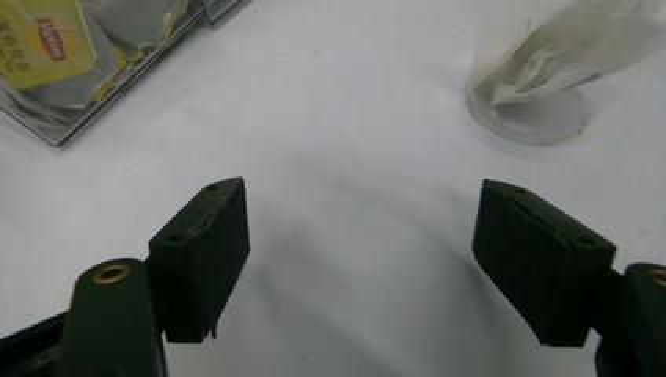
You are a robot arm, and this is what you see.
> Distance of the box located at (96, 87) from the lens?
5.8 in
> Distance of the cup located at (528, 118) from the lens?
5.4 in
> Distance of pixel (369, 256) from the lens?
4.4 in
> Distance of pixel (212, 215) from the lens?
2.9 in
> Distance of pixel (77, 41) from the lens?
5.3 in
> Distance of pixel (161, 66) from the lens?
6.6 in
